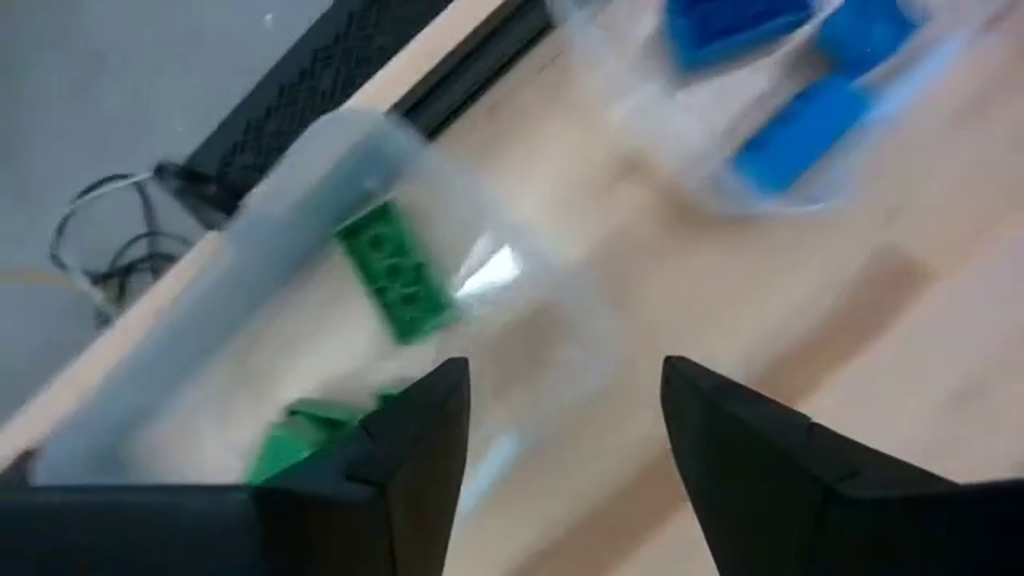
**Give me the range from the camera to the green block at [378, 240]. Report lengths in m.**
0.244 m

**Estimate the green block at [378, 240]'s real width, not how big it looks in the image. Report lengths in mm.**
31 mm

